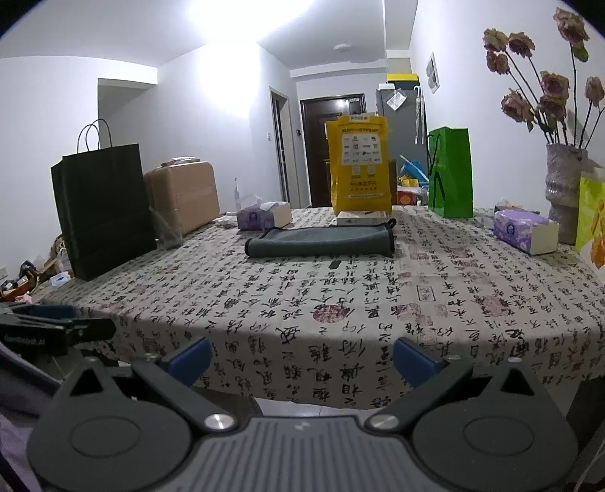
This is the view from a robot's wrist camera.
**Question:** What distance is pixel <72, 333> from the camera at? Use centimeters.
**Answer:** approximately 14.6 cm

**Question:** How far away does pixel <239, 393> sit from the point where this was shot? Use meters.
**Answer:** approximately 0.350 m

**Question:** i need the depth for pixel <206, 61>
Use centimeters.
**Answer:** approximately 258.9 cm

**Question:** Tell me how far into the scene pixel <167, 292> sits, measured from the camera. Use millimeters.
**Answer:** approximately 440 mm

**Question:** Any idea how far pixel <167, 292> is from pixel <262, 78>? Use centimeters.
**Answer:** approximately 368.6 cm

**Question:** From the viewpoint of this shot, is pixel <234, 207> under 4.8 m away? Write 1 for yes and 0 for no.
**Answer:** 1

